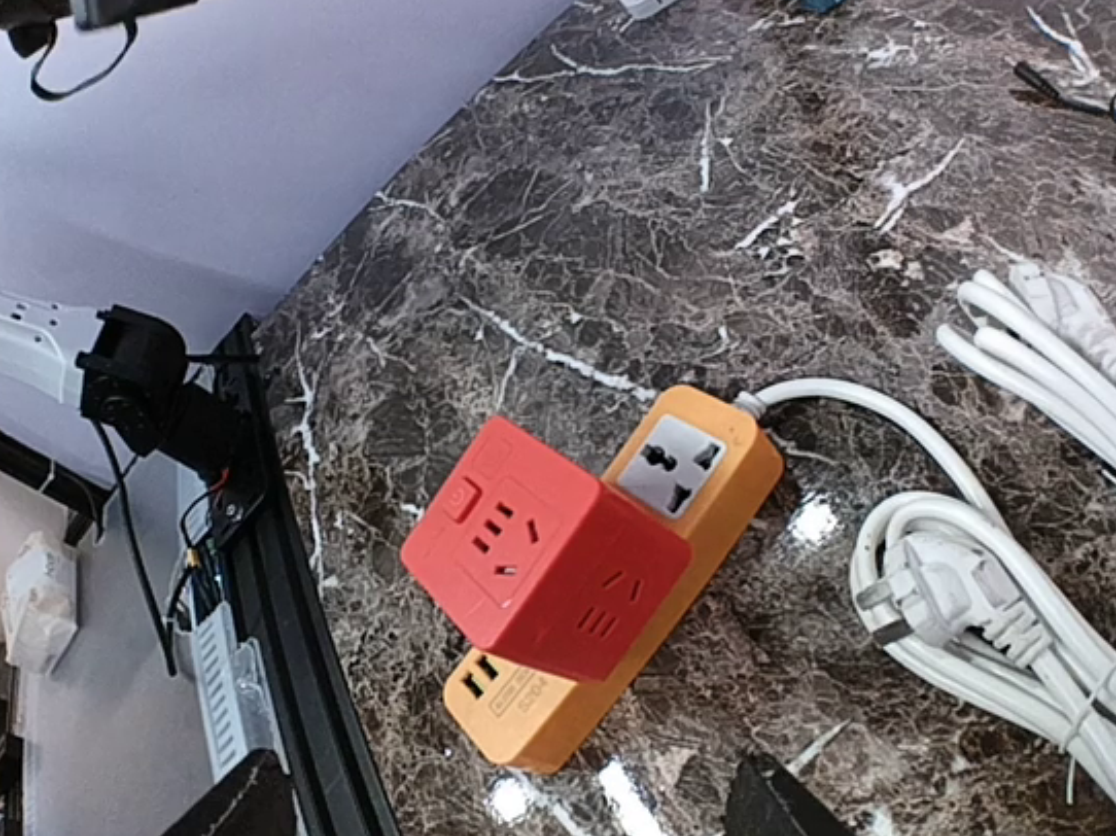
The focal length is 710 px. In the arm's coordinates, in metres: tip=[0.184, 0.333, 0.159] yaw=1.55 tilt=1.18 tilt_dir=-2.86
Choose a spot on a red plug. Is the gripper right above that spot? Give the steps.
Red plug: at (544, 565)
Going straight down, the gripper lands at: (789, 821)
Error right in the image ≈ -0.033 m
Error up in the image ≈ 0.071 m
Image right, in the arm's axes = (cos(yaw), sin(yaw)) = (cos(1.55), sin(1.55)) = (0.021, 1.000)
Image up, in the arm's axes = (-sin(yaw), cos(yaw)) = (-1.000, 0.021)
Move = error right × image right + error up × image up = -0.033 × (0.021, 1.000) + 0.071 × (-1.000, 0.021) = (-0.072, -0.032) m
Goal = tip + move = (0.184, 0.333) + (-0.072, -0.032) = (0.112, 0.301) m
Length of the move = √((-0.072)² + (-0.032)²) = 0.079 m
Lined up (within 0.02 m)? 0.079 ≥ 0.02, so no
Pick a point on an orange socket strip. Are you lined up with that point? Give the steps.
Orange socket strip: at (526, 719)
Going straight down, the gripper lands at: (789, 821)
Error right in the image ≈ -0.082 m
Error up in the image ≈ 0.046 m
Image right, in the arm's axes = (cos(yaw), sin(yaw)) = (cos(1.55), sin(1.55)) = (0.021, 1.000)
Image up, in the arm's axes = (-sin(yaw), cos(yaw)) = (-1.000, 0.021)
Move = error right × image right + error up × image up = -0.082 × (0.021, 1.000) + 0.046 × (-1.000, 0.021) = (-0.048, -0.081) m
Goal = tip + move = (0.184, 0.333) + (-0.048, -0.081) = (0.136, 0.252) m
Length of the move = √((-0.048)² + (-0.081)²) = 0.094 m
Lined up (within 0.02 m)? 0.094 ≥ 0.02, so no
